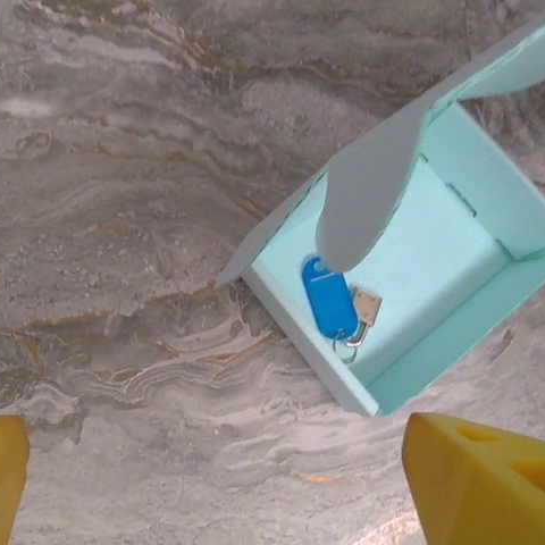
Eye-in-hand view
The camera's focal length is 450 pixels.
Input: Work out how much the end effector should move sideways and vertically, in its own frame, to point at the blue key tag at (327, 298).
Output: The in-plane displacement from the gripper axis to the blue key tag at (327, 298) amounts to 6.5 cm right and 5.0 cm down.
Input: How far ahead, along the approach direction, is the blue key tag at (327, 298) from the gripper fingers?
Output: Depth-wise, along the approach, the blue key tag at (327, 298) lies in front of the fingers by 15.3 cm.
